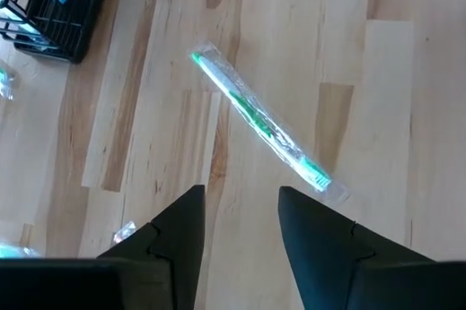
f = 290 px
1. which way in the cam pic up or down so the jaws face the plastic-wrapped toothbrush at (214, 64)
In the picture, up.
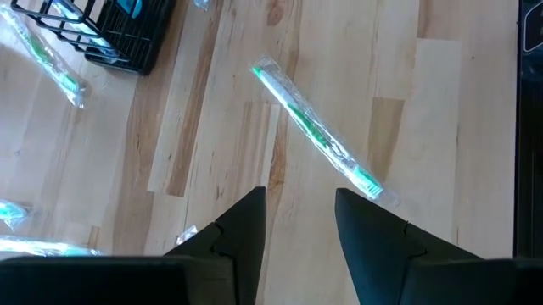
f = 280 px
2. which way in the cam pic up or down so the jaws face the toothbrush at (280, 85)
In the picture, up.
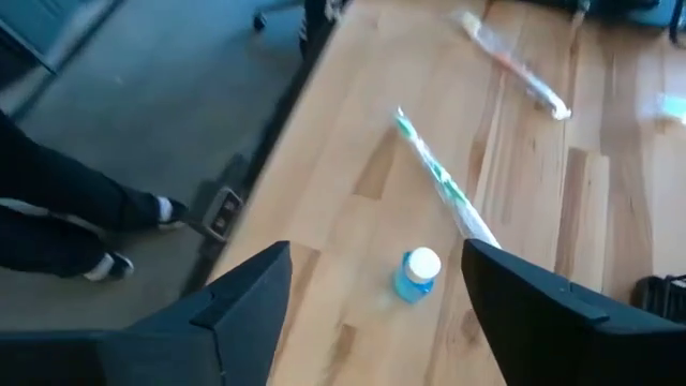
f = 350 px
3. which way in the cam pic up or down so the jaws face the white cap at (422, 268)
In the picture, down.
